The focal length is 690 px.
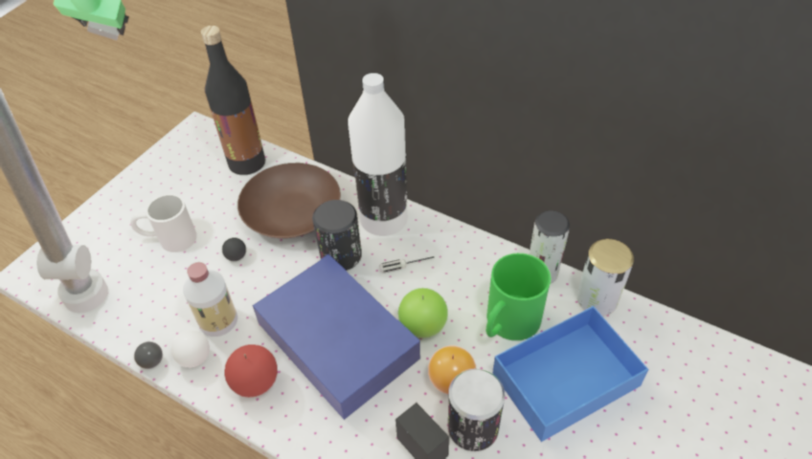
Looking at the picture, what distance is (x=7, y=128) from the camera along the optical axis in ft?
3.004

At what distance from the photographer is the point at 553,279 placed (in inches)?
45.03

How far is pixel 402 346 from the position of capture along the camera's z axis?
1019 mm

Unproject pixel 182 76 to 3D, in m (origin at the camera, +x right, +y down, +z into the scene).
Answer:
(-0.954, -0.656, 2.926)

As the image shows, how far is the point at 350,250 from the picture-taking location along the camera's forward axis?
3.755 ft

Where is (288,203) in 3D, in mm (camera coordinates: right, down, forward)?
(-220, -49, 1286)

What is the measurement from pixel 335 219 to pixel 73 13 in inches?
22.32

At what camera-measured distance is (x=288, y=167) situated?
1.310 meters

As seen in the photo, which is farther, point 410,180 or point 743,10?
point 410,180

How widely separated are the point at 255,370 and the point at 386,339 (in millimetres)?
195

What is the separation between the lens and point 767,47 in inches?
43.75

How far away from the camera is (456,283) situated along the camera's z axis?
1159 mm

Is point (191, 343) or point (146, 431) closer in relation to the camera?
point (191, 343)

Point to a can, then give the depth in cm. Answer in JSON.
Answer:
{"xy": [338, 232], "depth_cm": 110.0}

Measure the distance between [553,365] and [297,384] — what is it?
392 millimetres

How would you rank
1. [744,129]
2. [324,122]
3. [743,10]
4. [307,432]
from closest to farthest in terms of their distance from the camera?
[307,432]
[743,10]
[744,129]
[324,122]

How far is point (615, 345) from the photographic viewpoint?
3.424 ft

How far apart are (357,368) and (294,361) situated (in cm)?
11.6
